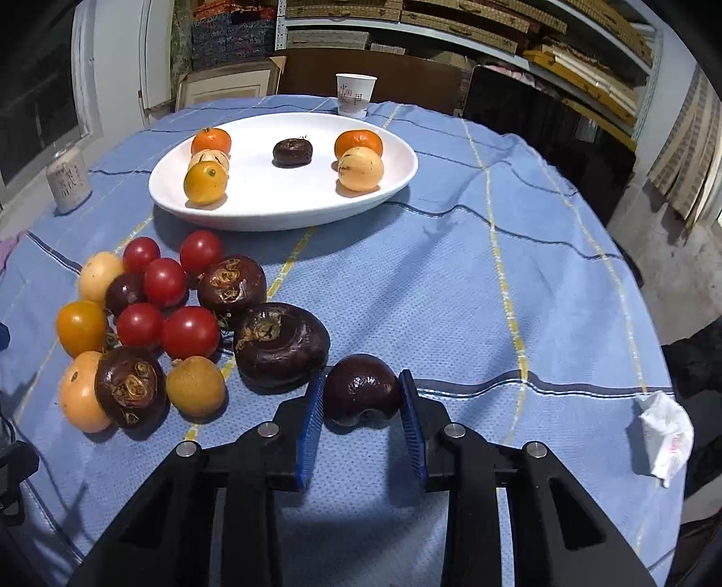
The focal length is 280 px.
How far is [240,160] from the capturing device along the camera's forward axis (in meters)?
0.257

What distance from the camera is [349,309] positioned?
6.34 inches

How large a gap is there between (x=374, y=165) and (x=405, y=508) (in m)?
0.228

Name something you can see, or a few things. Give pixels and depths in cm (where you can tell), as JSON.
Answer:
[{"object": "crumpled tissue", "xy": [664, 439]}, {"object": "small dark purple round fruit", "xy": [361, 389], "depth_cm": 10.9}]

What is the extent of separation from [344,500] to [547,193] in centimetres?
43.9

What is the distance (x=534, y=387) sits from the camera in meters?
0.133

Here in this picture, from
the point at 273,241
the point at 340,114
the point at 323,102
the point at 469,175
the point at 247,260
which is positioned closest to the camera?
the point at 247,260

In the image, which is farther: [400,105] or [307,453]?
[400,105]

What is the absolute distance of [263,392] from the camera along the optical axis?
0.125 meters

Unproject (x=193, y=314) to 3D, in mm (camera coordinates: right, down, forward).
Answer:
(-82, 3, 118)

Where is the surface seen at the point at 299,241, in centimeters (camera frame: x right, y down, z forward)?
(-4.5, -4.8, 19.3)

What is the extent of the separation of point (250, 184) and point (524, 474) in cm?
27.7

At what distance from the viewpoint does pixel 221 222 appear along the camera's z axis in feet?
0.504

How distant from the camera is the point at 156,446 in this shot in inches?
3.75

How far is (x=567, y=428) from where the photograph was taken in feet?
0.400

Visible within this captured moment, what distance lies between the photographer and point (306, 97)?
0.505 metres

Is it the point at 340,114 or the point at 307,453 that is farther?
the point at 340,114

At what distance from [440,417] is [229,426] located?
0.307ft
